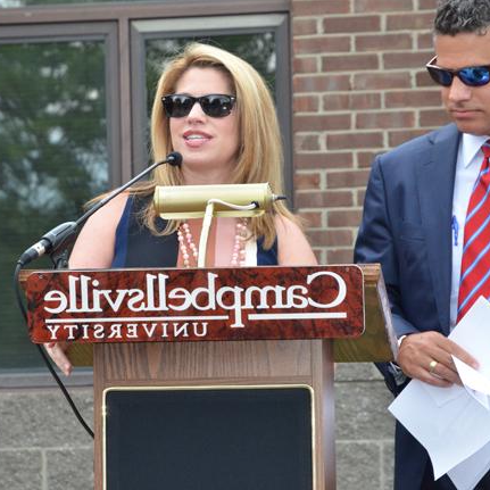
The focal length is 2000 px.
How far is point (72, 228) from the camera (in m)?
4.444
